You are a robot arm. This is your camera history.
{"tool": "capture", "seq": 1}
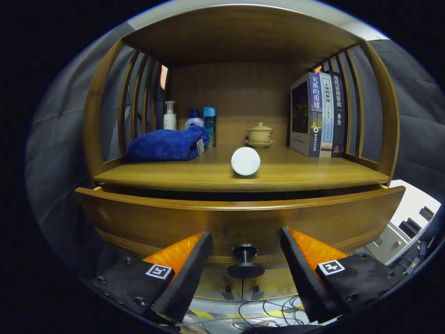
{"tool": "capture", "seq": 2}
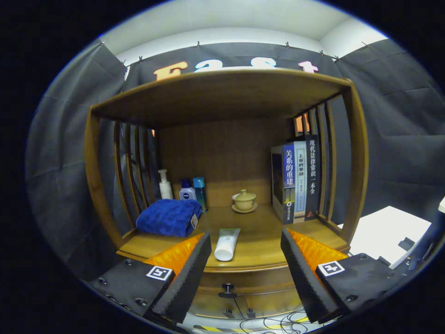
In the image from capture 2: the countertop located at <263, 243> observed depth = 12.2 inches
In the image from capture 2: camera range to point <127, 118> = 15.1 inches
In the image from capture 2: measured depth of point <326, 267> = 2.0 inches
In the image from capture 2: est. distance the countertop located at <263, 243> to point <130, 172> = 17.1 inches
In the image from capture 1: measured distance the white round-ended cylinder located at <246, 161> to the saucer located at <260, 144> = 10.6 inches
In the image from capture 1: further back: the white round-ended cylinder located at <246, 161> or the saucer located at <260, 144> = The saucer
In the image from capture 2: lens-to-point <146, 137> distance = 20.2 inches
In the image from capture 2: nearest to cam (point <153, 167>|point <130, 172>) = Point <130, 172>
